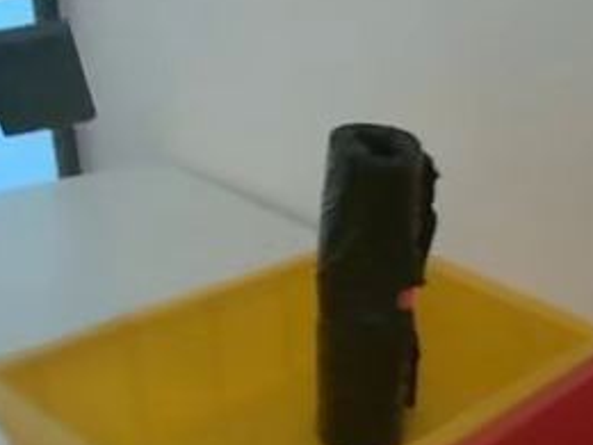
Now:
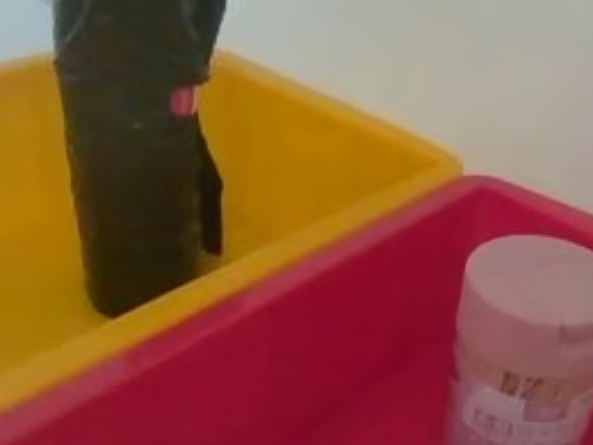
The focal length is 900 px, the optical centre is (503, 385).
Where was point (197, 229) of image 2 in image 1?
[404, 389]
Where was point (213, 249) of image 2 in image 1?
[410, 403]
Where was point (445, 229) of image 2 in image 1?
out of view
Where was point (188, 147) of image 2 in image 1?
[405, 331]
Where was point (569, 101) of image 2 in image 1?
out of view
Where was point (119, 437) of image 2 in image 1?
out of view
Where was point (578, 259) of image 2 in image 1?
out of view
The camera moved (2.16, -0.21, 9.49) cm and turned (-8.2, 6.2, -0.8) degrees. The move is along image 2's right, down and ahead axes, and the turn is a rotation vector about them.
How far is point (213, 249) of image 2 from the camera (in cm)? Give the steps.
In image 1: (410, 403)
Lens distortion: small
Without the rotation = (410, 403) rotated by (8.2, -6.2, 0.8) degrees = (309, 271)
Parallax in x = 309 - 213 = 96 px
Pixels from centre = 309 - 503 = -194 px
Depth = (focal length * move right - pixels from centre * move ahead) / parallax = (900 * 2.16 - (-194) * 9.49) / 96 = (1944 - (-1841.06)) / 96 = 3785.06 / 96 = 39.4 cm
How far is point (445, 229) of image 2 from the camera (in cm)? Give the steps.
In image 1: out of view, so can't triangulate
Depth ~ 32.9 cm
